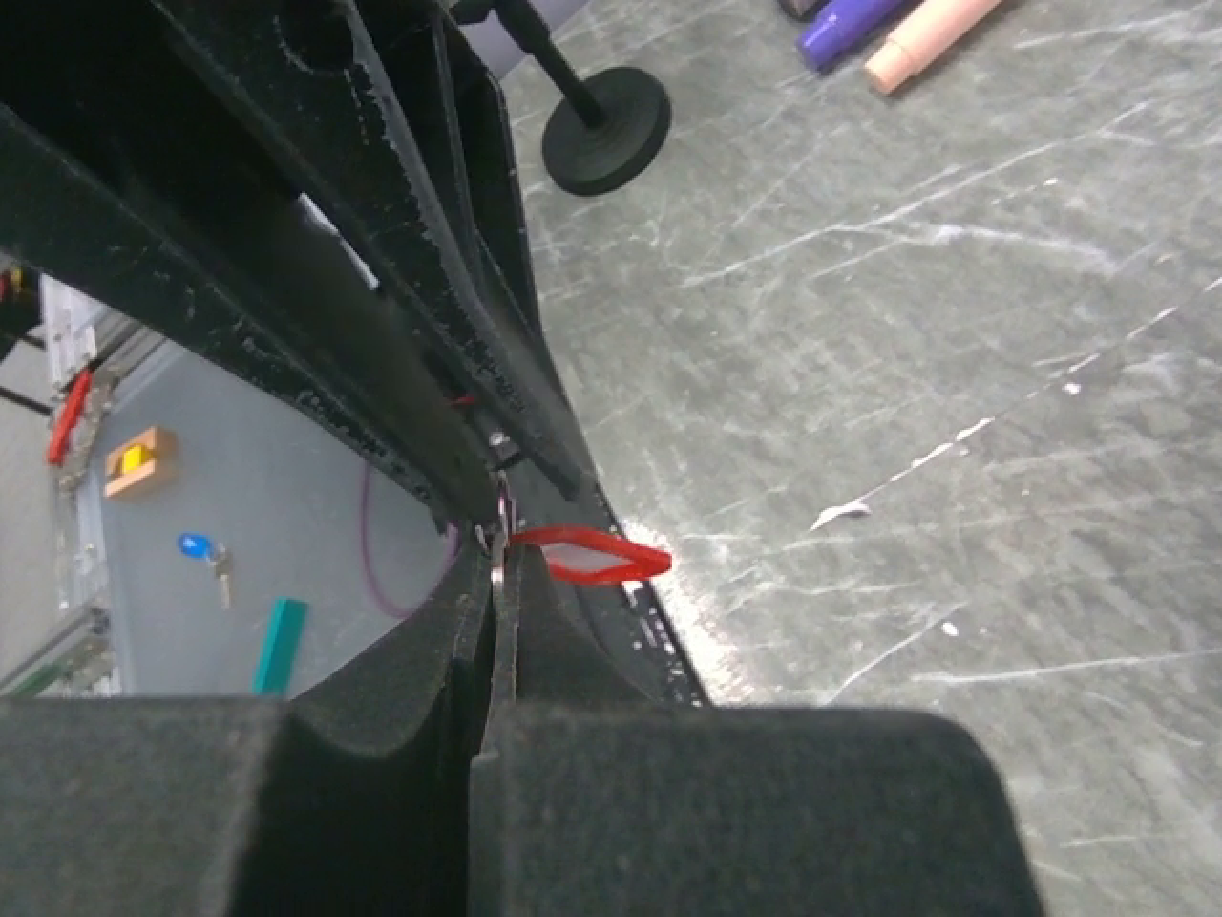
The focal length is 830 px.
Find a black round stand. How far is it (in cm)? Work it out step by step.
Pixel: (600, 148)
Edge pixels: (556, 182), (657, 81)
Apparent span = sqrt((657 - 556)^2 + (182 - 81)^2) = 143 px
Real span ≈ 10.8 cm
Depth = focal length * real span / apparent span = 830 * 10.8 / 143 = 62.7 cm
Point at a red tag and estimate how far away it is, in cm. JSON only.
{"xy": [594, 558], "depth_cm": 15.9}
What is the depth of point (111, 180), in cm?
10.2
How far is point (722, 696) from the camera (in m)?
0.480
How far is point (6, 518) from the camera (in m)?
2.523
